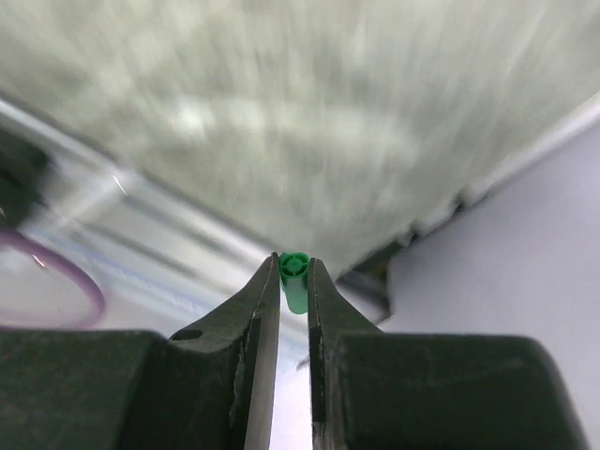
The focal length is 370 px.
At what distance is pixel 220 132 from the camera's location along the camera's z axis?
14.7 cm

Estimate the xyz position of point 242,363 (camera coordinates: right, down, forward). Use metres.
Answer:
(-0.012, 0.025, 0.067)

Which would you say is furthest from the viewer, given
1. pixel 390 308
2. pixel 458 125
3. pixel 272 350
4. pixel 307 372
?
pixel 307 372

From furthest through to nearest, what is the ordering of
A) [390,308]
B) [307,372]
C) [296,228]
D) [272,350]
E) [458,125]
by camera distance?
[307,372]
[390,308]
[296,228]
[458,125]
[272,350]

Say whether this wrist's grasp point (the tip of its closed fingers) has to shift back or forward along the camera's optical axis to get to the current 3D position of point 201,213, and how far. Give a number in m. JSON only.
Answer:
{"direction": "forward", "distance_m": 0.028}

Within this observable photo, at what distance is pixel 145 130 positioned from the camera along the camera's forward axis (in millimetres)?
147

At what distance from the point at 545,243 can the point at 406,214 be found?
0.201 feet

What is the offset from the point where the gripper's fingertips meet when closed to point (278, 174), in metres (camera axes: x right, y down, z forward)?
(-0.007, -0.039, 0.012)

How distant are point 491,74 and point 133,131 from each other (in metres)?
0.137

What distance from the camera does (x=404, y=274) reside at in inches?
8.53

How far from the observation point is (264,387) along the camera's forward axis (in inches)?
3.77

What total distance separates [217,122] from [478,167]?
0.110 meters

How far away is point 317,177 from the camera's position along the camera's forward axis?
0.162 meters

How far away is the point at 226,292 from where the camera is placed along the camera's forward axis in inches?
8.60

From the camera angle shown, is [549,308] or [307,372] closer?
[549,308]

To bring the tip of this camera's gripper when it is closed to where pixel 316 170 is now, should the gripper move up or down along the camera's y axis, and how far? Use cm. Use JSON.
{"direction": "up", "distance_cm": 4.1}

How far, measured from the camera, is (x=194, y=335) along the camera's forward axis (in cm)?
7.5

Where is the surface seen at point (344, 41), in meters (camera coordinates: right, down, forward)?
(0.012, -0.060, 0.122)

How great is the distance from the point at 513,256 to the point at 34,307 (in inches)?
11.14

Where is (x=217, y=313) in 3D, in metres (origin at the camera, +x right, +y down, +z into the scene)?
(-0.023, 0.023, 0.092)

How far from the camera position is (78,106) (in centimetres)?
14.0

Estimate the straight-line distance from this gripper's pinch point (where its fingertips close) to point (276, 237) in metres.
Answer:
0.042

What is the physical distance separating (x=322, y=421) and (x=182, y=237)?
0.145m

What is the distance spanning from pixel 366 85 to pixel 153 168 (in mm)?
96

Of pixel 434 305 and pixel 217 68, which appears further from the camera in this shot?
pixel 434 305

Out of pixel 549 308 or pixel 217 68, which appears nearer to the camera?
pixel 217 68

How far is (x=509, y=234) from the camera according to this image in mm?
173
